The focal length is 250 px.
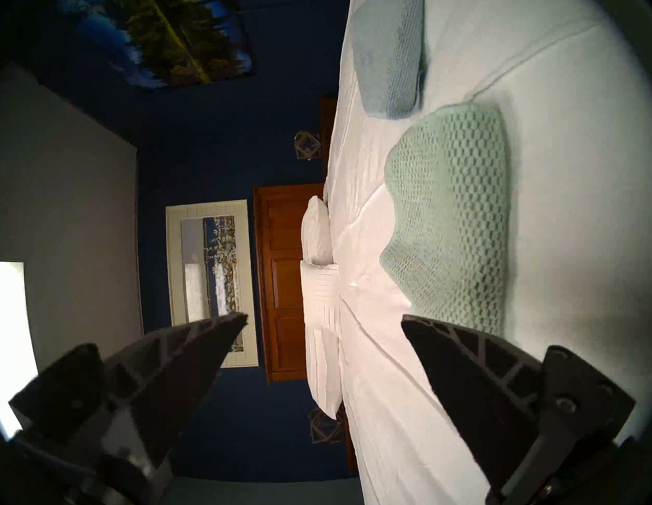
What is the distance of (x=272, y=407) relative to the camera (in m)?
2.10

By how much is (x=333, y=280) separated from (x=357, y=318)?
0.60m

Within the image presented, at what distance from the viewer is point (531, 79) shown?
0.294 ft

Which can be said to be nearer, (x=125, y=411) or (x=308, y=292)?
(x=125, y=411)

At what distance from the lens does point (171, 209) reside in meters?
2.11

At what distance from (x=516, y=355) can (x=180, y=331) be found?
0.11 meters

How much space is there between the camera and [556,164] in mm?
89

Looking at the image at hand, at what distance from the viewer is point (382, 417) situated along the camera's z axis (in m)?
0.39

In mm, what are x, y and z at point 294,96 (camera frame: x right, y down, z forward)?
(-215, -1083, 1655)

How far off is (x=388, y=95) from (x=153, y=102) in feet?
6.75

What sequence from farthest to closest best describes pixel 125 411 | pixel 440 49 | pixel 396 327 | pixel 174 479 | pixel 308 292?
pixel 174 479
pixel 308 292
pixel 396 327
pixel 440 49
pixel 125 411

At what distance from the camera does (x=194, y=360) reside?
0.243 feet

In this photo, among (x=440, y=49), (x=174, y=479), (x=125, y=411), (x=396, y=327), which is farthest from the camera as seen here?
(x=174, y=479)

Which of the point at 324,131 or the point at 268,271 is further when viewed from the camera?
the point at 268,271

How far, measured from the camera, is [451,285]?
165 millimetres

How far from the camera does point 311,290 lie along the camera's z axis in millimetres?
1272

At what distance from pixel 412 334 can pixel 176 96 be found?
2.07m

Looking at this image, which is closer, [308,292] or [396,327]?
[396,327]

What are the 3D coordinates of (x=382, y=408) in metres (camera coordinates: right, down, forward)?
(0.093, 0.256, 0.394)

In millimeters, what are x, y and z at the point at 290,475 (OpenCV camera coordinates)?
(-329, 2113, 2098)

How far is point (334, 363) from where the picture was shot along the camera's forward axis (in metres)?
1.37

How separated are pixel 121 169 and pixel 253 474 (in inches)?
120.26

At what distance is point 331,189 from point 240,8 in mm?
970
